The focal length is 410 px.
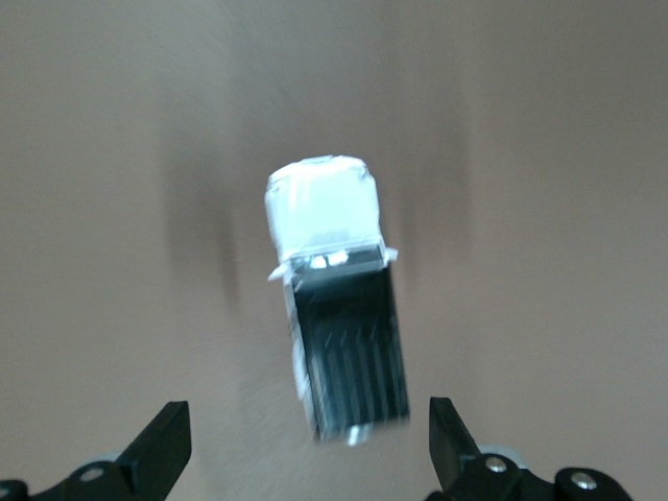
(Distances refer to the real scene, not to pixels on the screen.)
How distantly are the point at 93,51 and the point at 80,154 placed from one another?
49 millimetres

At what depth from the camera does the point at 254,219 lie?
0.207 m

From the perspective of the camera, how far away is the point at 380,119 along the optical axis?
0.684 feet

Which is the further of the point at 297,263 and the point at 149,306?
the point at 149,306

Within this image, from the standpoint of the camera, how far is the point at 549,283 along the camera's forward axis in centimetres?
22.7

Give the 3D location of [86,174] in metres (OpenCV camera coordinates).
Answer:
(-0.123, -0.039, 0.197)

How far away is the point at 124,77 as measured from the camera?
7.65 inches

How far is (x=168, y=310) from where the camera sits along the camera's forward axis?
208mm

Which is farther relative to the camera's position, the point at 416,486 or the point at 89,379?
the point at 416,486

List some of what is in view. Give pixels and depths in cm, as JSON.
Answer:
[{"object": "jeep", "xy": [334, 303], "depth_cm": 14.0}]

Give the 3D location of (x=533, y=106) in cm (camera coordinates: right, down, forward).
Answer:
(10.6, -8.0, 21.6)

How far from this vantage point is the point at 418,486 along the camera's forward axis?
23.1cm

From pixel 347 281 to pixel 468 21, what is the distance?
16.1 cm

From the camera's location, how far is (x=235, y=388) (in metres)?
0.215

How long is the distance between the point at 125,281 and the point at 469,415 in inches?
7.90

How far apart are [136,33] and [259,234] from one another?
112mm

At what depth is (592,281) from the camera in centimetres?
22.9

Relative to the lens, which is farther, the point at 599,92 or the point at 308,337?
the point at 599,92
